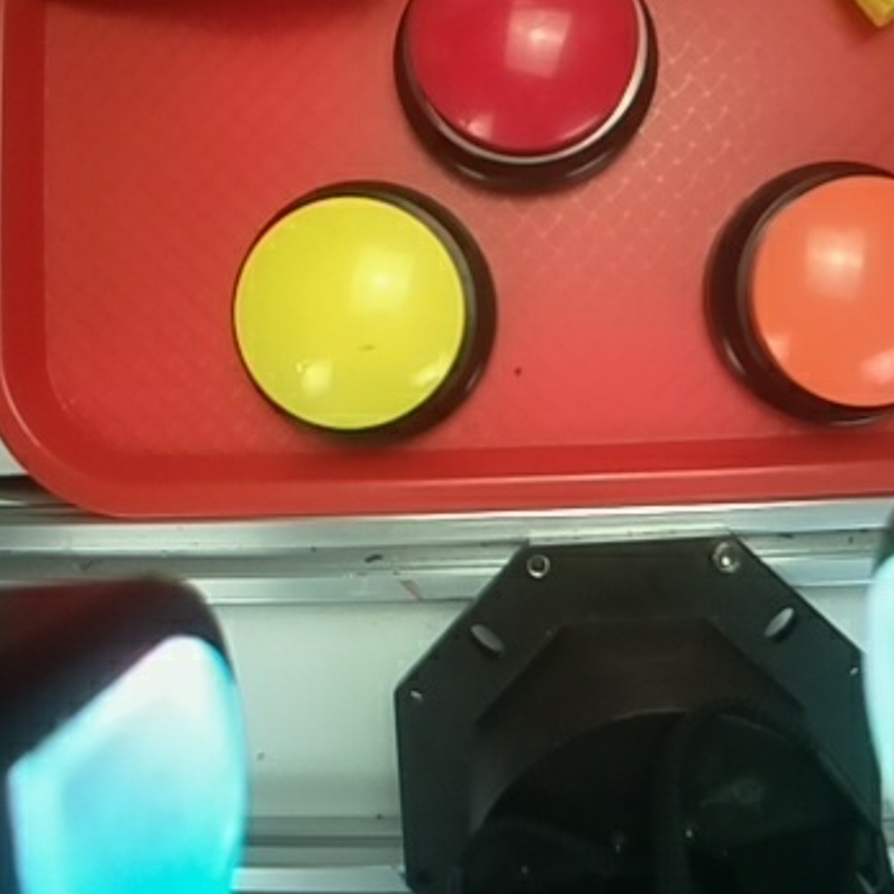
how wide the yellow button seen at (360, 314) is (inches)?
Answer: That'd be about 3.0 inches.
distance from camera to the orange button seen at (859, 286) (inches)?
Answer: It's roughly 9.9 inches from the lens.
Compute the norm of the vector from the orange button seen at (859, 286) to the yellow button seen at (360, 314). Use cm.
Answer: It comes to 14.7 centimetres.
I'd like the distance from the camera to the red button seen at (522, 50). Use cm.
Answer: It's roughly 24.9 centimetres from the lens.
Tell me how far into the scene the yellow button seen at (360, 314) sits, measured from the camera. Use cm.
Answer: Close to 24.6 centimetres.
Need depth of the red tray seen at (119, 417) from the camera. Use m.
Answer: Estimated at 0.278 metres.
